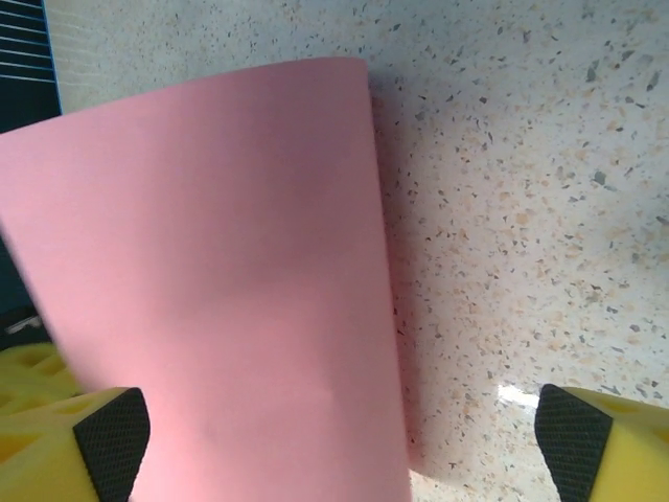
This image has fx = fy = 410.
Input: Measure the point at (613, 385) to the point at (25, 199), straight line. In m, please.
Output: 0.184 metres
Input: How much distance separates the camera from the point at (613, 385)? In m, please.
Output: 0.131 metres
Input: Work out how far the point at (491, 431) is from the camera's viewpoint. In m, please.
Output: 0.166 metres
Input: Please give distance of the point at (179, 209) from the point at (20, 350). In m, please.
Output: 0.093 metres
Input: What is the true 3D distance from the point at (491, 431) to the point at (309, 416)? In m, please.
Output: 0.078 metres
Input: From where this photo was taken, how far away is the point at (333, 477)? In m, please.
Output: 0.153 metres
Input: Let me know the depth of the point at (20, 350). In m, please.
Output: 0.148 metres
